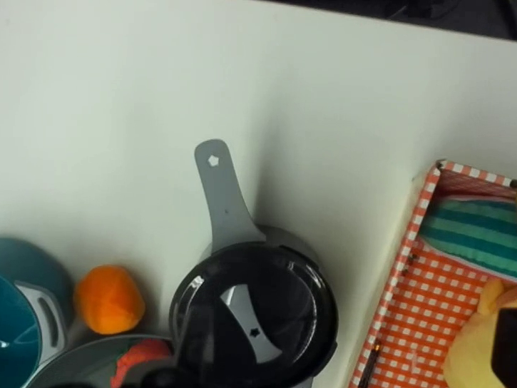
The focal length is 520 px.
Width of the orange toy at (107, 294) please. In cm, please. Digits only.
4.9
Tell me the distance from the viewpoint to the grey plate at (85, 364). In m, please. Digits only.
0.456
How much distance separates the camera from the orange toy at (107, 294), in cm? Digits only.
40.7
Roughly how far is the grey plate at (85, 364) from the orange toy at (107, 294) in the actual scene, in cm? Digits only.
8.7
